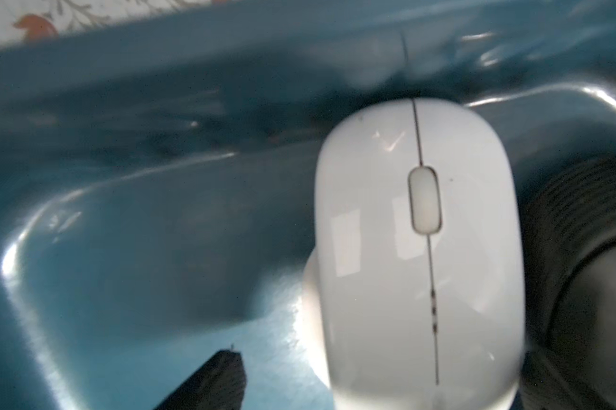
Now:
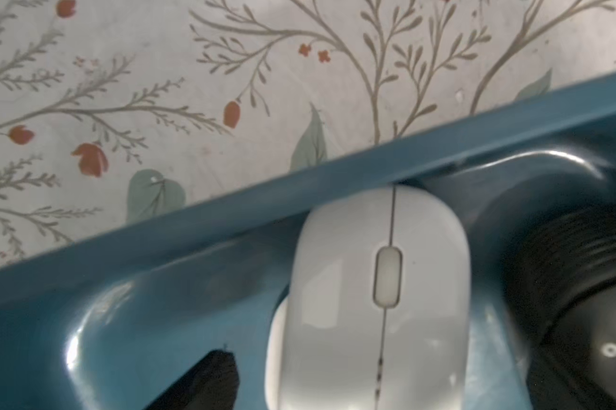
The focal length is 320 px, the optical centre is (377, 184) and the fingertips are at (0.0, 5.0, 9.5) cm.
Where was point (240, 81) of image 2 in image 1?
out of view
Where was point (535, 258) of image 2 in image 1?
[555, 205]
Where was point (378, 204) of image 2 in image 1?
[399, 120]
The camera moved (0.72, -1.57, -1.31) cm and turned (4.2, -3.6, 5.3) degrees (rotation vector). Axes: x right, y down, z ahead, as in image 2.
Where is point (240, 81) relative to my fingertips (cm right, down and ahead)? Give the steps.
Match in image 1: out of view, so can't triangulate
Estimated depth ≈ 11.0 cm
Right of the camera ≈ -4.7 cm
Down from the camera ≈ -3.3 cm
From the fingertips = (right, down, depth) - fingertips = (-4.7, -3.3, 11.0) - (0.0, 5.0, 9.5) = (-4.7, -8.3, 1.5) cm
If I closed now, would that point be between the fingertips? no
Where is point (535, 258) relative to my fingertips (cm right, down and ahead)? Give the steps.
Match in image 1: (555, 205)
Lens distortion: small, but non-square pixels can throw off triangulation
Estimated depth ≈ 10.0 cm
Right of the camera = (x - centre x) · depth / focal length = (535 - 377) · 10.0 / 320 = 4.9 cm
Down from the camera = (y - centre y) · depth / focal length = (258 - 184) · 10.0 / 320 = 2.3 cm
From the fingertips = (right, down, depth) - fingertips = (4.9, 2.3, 10.0) - (0.0, 5.0, 9.5) = (4.9, -2.7, 0.5) cm
If I closed now, would that point be between the fingertips? no
